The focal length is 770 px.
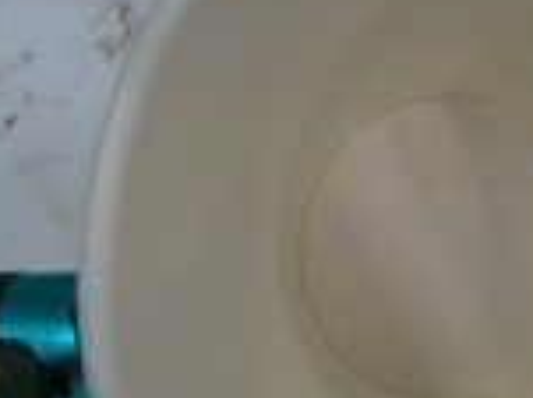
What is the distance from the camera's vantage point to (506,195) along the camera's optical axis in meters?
0.102

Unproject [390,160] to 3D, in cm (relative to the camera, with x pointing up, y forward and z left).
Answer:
(0.5, 10.5, -1.7)

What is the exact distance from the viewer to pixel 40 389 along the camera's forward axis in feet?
0.216

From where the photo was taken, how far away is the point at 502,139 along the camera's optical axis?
10.1 centimetres

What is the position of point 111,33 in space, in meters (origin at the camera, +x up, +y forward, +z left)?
(0.034, 0.170, 0.031)

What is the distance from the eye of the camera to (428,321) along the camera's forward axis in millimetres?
105

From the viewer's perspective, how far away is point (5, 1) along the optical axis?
174 millimetres

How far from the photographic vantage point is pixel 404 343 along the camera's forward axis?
0.342ft

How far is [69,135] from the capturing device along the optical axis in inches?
6.62

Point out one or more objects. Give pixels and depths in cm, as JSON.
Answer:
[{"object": "cup", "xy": [527, 262], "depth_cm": 10.2}]

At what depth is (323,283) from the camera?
0.344 feet
